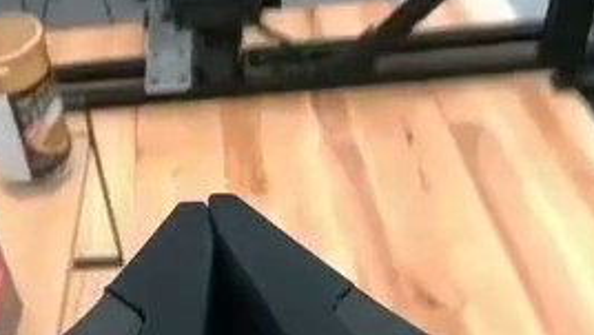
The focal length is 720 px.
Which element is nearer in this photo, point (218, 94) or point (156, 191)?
point (156, 191)

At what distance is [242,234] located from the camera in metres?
0.093

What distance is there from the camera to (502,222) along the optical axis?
664 millimetres

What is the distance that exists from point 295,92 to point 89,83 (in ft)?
0.780

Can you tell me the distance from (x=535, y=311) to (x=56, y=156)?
1.234 ft

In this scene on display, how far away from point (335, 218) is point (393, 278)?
7.8 cm

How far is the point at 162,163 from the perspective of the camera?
715 millimetres

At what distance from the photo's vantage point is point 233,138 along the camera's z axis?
74.6 centimetres

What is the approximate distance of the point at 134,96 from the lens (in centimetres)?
78.3

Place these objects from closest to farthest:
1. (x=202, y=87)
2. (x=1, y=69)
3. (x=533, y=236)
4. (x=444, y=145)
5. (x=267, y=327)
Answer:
(x=267, y=327) → (x=1, y=69) → (x=533, y=236) → (x=444, y=145) → (x=202, y=87)

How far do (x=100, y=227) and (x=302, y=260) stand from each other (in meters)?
0.593

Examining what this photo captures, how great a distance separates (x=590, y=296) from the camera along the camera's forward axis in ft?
1.995

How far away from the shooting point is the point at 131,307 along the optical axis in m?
0.069

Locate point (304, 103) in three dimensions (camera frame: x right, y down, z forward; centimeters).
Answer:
(0.5, -7.0, 78.9)

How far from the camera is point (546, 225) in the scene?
66.3 cm

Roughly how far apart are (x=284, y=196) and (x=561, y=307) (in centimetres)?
23.6

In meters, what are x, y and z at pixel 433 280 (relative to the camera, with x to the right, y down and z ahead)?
(0.104, 0.088, 0.614)

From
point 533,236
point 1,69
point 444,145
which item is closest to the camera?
point 1,69

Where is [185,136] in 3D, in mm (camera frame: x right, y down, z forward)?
(-118, -32, 746)

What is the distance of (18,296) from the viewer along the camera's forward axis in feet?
1.301

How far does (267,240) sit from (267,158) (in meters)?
0.632

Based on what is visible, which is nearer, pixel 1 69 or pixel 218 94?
pixel 1 69
